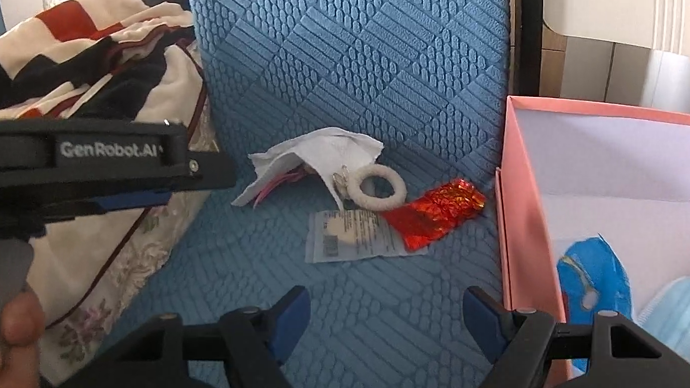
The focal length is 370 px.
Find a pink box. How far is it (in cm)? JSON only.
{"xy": [652, 180], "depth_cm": 35.1}
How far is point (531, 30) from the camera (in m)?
0.307
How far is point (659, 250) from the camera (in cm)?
30.9
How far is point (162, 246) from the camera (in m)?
0.353
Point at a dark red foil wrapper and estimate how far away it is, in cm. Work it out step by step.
Position in the image: (426, 219)
Edge pixels: (397, 231), (482, 193)
Size in the image = sqrt((482 - 397)^2 + (231 - 193)^2) = 93 px
Actual size: about 9.6 cm
Depth = focal length * actual size / size in the image = 370 * 9.6 / 93 = 38.2 cm
